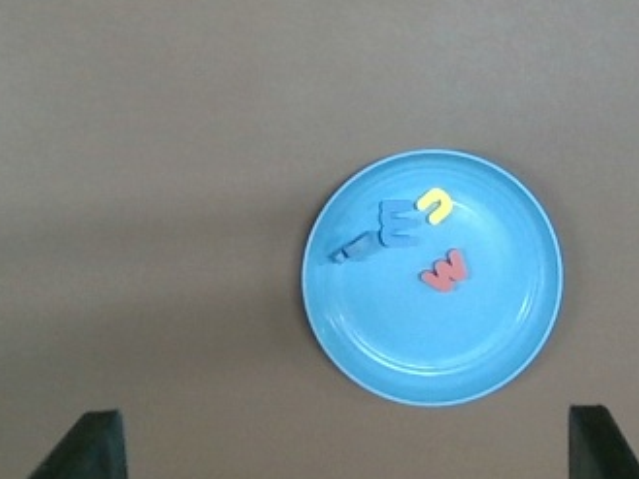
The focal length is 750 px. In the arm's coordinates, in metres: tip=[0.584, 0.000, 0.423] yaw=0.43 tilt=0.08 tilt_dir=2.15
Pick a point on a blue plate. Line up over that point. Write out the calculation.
Blue plate: at (434, 355)
Where the gripper would land: (386, 204)
Offset right in the picture ≈ 0.035 m
Offset up in the picture ≈ -0.120 m
Picture right, in the arm's axes = (cos(yaw), sin(yaw)) = (cos(0.43), sin(0.43)) = (0.909, 0.417)
Picture up, in the arm's axes = (-sin(yaw), cos(yaw)) = (-0.417, 0.909)
Move = offset right * picture right + offset up * picture up = 0.035 * (0.909, 0.417) + (-0.120) * (-0.417, 0.909) = (0.082, -0.094) m
New position = tip + move = (0.584, 0.000) + (0.082, -0.094) = (0.666, -0.094) m
Distance to move = sqrt(0.082^2 + (-0.094)^2) = 0.125 m
Lined up before the move (within 0.02 m)? 0.125 >= 0.02, so no
